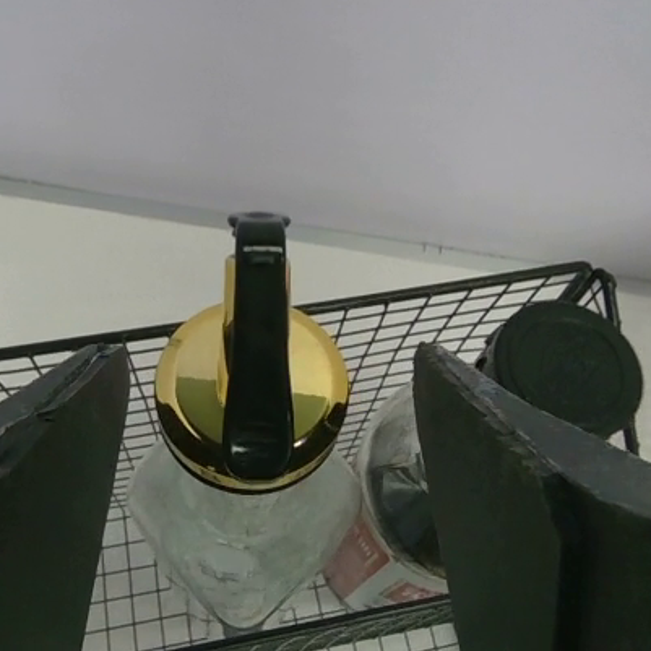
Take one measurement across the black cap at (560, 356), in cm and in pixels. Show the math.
True size: about 3.2 cm
Endpoints: (503, 326), (640, 399)
Size in pixels = sqrt((640 - 503)^2 + (399 - 326)^2) = 155 px
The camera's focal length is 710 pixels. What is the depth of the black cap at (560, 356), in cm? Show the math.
Distance = focal length * true size / size in pixels = 710 * 3.2 / 155 = 14.7 cm
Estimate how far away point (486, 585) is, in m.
0.098
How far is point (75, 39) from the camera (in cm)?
41.0
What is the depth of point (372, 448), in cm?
23.0
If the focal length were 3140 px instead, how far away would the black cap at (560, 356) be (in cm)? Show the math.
Distance = focal length * true size / size in pixels = 3140 * 3.2 / 155 = 64.8 cm
